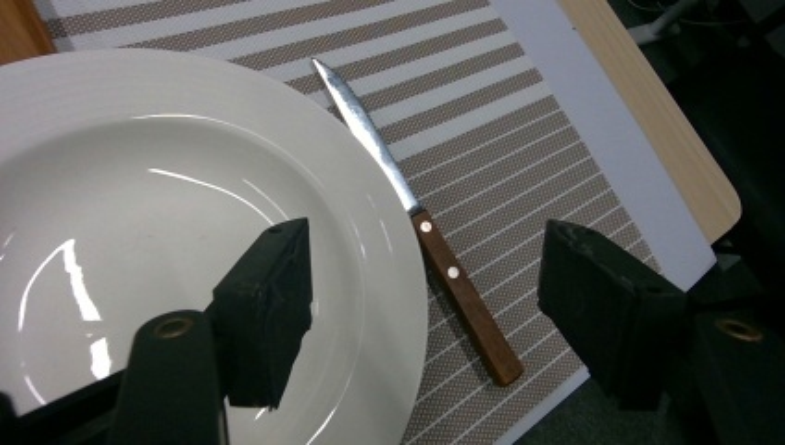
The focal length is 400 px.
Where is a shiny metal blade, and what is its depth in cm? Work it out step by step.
Pixel: (358, 121)
Opposite edges: (318, 60), (417, 210)
Size in pixels = sqrt((417 - 318)**2 + (210 - 60)**2) = 180 px
True size ~ 10.4 cm
Distance from the camera = focal length * true size / size in pixels = 400 * 10.4 / 180 = 23.1 cm
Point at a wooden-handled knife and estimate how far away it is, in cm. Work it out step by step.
Pixel: (500, 358)
Opposite edges: (317, 60), (513, 381)
Size in pixels = sqrt((513 - 317)**2 + (381 - 60)**2) = 376 px
True size ~ 20.3 cm
Distance from the camera = focal length * true size / size in pixels = 400 * 20.3 / 376 = 21.6 cm
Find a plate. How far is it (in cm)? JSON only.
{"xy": [167, 152], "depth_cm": 17.6}
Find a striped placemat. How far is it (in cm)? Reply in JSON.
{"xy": [491, 154], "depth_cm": 25.1}
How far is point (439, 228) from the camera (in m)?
0.225
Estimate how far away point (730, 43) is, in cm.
65.9
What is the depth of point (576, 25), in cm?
32.3
